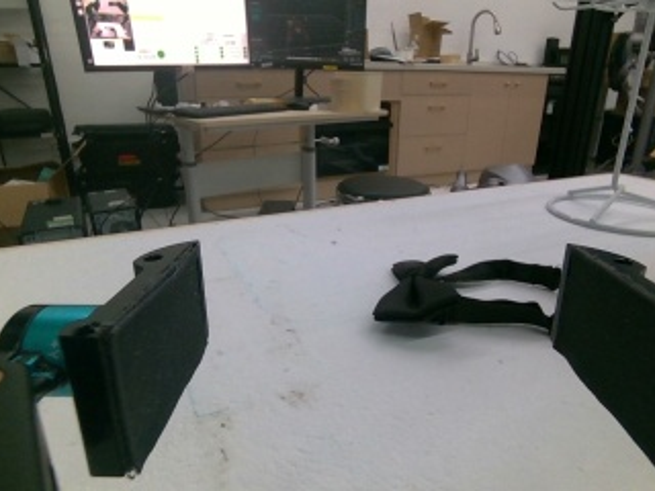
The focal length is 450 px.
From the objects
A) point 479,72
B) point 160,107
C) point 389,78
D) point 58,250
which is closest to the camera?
point 58,250

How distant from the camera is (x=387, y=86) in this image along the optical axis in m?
2.791

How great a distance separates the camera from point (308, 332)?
25.2 centimetres

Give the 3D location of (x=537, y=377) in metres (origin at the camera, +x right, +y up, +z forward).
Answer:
(0.101, -0.064, 0.212)

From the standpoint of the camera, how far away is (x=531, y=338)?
0.796 feet

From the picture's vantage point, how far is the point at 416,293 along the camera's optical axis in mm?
251

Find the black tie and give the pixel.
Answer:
(445, 297)

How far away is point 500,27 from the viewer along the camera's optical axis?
3.265 m

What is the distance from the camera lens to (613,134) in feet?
11.297

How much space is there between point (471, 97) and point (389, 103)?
637mm

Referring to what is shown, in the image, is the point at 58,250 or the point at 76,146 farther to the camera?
the point at 76,146

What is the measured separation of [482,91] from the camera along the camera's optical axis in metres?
3.061

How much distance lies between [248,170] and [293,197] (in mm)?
734

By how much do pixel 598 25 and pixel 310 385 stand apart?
176.9cm

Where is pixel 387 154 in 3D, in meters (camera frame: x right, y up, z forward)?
(0.415, 0.626, 3.051)

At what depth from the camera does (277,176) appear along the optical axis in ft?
6.823

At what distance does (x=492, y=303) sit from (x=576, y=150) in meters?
1.620
